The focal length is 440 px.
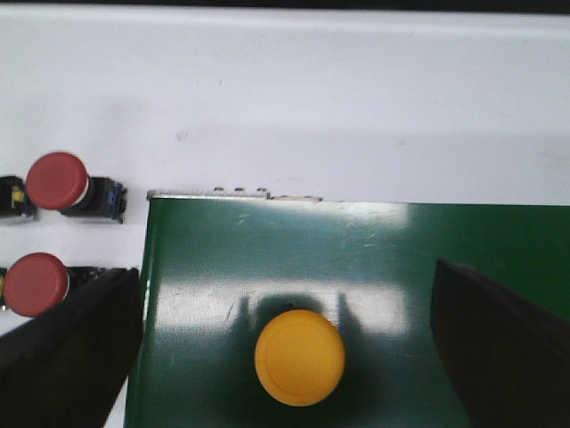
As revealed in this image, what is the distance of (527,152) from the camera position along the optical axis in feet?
1.134

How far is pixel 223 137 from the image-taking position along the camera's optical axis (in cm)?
35.8

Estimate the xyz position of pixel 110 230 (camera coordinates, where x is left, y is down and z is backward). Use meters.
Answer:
(0.135, 0.028, -0.338)

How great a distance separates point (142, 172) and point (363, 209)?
18.5 cm

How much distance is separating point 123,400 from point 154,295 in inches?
4.08

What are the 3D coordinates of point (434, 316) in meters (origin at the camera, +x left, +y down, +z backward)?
(-0.035, 0.029, -0.105)

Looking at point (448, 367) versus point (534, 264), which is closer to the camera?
point (448, 367)

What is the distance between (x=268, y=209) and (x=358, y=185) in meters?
0.100

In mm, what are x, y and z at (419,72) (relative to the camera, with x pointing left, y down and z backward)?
(-113, -102, -369)

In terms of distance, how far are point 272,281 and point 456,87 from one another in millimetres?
228

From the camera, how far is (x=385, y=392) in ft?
0.801

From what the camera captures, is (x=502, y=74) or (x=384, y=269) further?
(x=502, y=74)

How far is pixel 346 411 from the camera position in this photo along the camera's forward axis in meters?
0.242

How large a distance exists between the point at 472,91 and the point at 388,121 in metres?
0.074

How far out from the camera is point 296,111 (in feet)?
1.190

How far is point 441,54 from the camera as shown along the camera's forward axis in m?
0.372

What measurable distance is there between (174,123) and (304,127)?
10.8cm

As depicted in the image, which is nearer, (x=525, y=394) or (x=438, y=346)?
(x=525, y=394)

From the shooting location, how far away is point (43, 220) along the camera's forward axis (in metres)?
0.341

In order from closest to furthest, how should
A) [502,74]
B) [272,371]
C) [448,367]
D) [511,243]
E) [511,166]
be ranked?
[448,367], [272,371], [511,243], [511,166], [502,74]

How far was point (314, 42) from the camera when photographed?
1.244ft

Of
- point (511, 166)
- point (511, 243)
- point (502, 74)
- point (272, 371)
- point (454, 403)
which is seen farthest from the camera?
point (502, 74)

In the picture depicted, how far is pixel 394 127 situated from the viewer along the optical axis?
356 mm
